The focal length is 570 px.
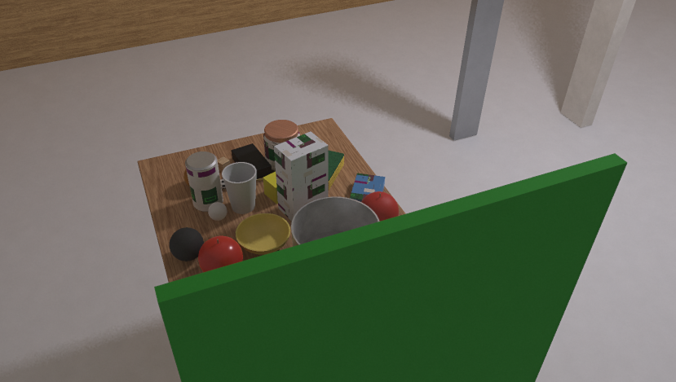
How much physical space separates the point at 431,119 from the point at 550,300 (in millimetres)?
1953

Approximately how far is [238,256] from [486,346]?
48.7cm

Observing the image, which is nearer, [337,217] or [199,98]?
[337,217]

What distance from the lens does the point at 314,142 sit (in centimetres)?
116.1

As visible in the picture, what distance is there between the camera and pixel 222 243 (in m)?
1.063

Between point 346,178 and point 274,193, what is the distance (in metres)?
0.185

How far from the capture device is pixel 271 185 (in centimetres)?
124.6

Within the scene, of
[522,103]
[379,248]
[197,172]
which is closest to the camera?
[379,248]

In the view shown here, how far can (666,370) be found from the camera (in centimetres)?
166.1

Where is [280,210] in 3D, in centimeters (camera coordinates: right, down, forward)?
(-12.6, 4.3, 125.0)

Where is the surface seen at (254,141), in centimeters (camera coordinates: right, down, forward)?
(-21.6, -12.8, 145.6)

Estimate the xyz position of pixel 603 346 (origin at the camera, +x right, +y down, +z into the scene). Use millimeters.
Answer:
(799, 470, 1721)

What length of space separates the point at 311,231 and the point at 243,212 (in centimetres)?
16.9

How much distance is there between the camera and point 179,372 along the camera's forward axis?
56.6 centimetres

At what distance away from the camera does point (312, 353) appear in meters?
0.640

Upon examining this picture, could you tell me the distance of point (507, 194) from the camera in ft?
2.020

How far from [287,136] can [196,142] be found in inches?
52.22

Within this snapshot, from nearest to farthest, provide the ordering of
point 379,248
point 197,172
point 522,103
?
point 379,248, point 197,172, point 522,103

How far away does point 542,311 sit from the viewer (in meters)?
0.809

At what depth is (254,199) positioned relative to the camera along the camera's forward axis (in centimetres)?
124.0

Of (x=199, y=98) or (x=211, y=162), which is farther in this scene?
(x=199, y=98)

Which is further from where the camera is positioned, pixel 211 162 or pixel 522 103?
pixel 522 103

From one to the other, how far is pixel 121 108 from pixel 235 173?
173.5cm
